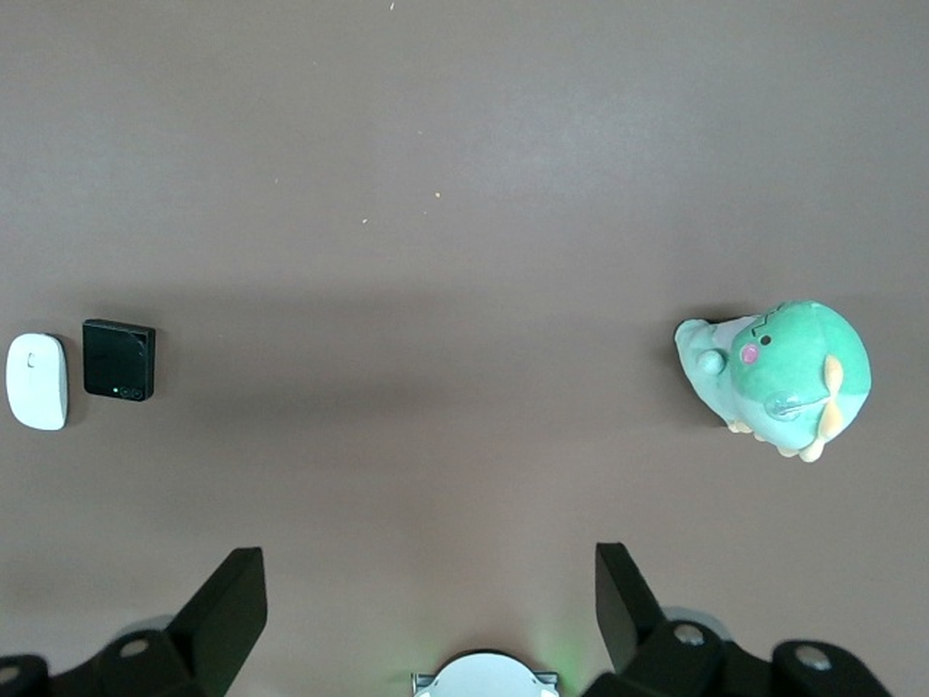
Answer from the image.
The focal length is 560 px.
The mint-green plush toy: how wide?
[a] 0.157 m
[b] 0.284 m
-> a
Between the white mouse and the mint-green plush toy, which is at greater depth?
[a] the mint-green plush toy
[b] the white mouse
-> b
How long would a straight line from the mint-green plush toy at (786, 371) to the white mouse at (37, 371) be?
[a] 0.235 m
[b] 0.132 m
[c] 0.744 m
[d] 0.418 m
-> c
